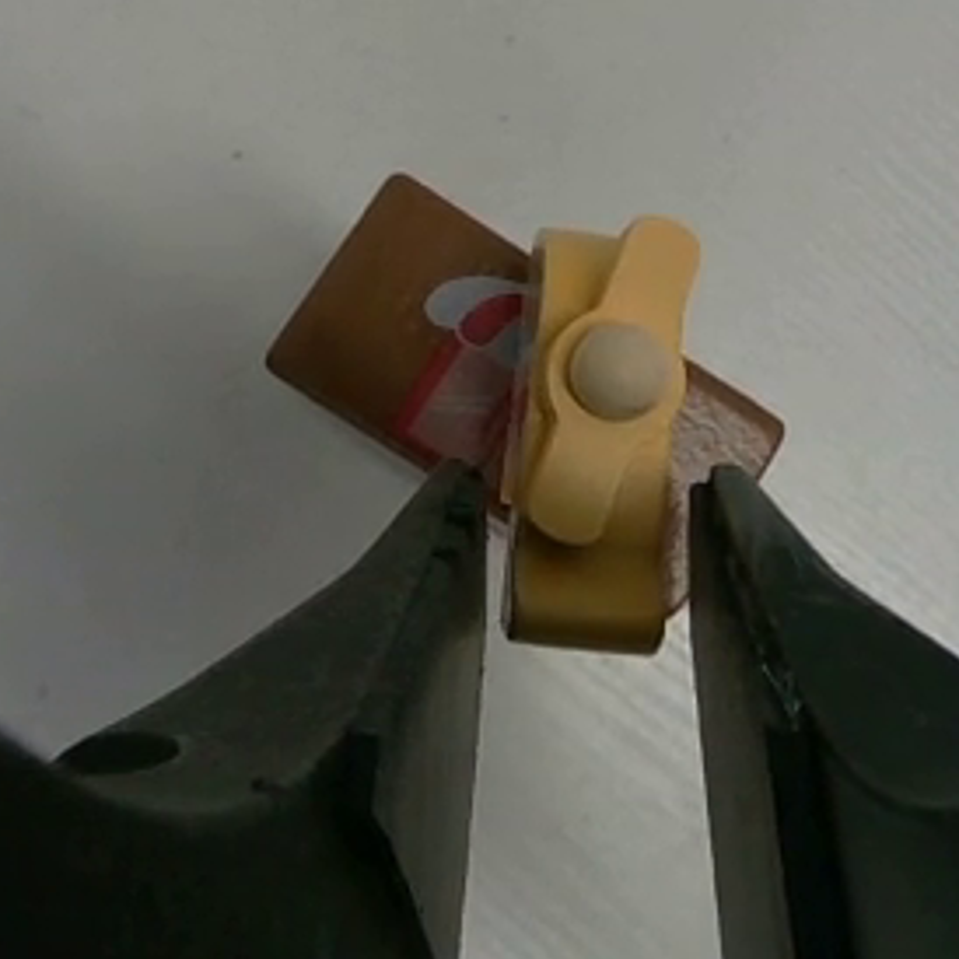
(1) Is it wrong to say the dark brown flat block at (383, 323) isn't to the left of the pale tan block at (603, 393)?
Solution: yes
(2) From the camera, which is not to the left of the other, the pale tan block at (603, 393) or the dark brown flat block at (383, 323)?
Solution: the pale tan block
